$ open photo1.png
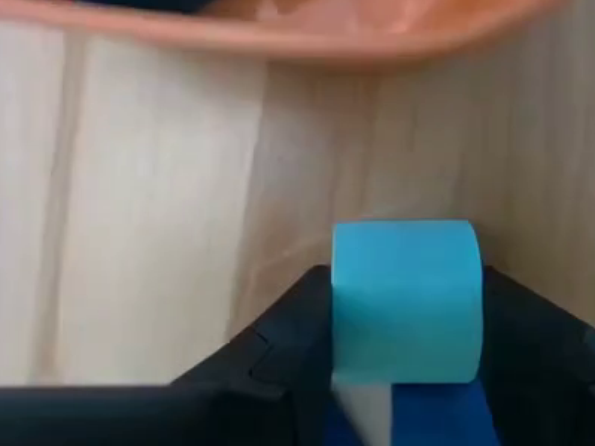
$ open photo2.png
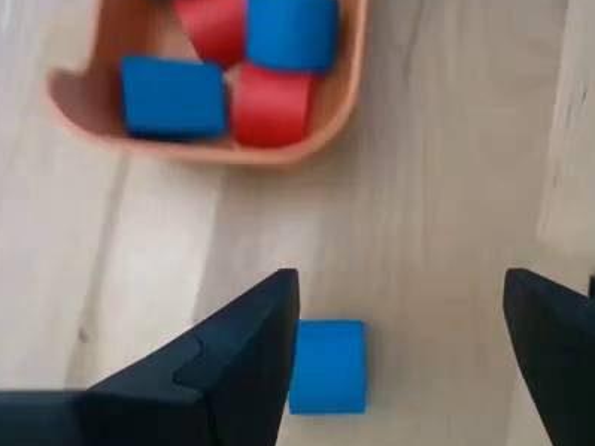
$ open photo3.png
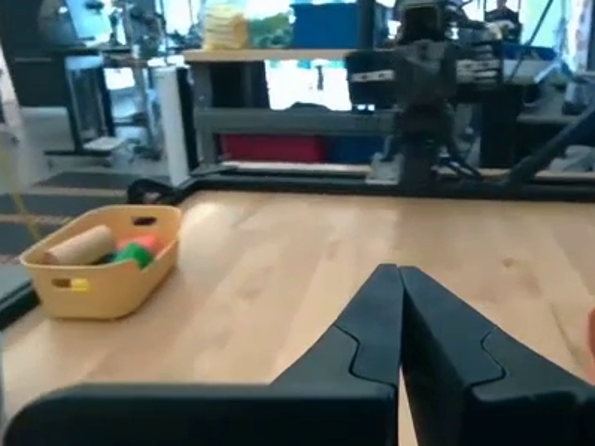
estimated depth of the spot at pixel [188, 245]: 616 mm.
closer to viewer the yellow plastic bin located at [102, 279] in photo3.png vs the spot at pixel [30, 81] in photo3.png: The yellow plastic bin located at [102, 279] in photo3.png.
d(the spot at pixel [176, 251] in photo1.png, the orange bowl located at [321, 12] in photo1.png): 64 mm.
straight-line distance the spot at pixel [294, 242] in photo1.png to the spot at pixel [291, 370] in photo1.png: 52 mm.
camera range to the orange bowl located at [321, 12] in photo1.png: 105 mm.
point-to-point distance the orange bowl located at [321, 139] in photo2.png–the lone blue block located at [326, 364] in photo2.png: 89 mm.
